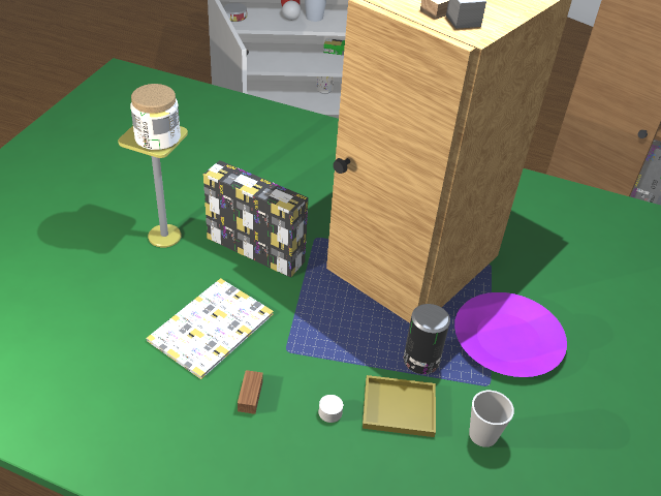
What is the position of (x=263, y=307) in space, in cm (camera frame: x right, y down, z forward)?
(-12.7, 11.4, 146.8)

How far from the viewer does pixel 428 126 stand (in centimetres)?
119.4

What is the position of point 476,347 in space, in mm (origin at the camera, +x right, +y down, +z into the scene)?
(268, 183, 1428)

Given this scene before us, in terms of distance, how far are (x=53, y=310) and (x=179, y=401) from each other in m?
0.33

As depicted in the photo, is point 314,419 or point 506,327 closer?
point 314,419

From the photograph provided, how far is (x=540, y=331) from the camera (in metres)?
1.47

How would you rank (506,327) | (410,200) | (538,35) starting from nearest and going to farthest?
(538,35) < (410,200) < (506,327)

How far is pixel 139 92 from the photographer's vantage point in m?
1.36

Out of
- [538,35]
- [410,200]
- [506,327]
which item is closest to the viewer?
[538,35]

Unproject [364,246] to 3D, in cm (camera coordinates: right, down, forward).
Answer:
(6.3, -0.3, 144.7)

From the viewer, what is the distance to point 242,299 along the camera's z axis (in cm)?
148.0

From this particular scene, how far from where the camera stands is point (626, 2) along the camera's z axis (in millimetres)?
2261

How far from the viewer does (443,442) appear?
1.29 meters

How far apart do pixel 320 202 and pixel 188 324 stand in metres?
0.46

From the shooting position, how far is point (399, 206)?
52.25 inches

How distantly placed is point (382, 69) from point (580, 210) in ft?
2.50

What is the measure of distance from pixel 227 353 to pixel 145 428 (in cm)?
20.3

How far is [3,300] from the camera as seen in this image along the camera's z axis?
145.1 centimetres

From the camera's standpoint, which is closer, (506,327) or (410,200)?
(410,200)

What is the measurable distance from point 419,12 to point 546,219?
0.73 m

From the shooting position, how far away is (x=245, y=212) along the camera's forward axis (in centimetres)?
149.6

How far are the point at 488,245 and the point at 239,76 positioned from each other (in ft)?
3.67
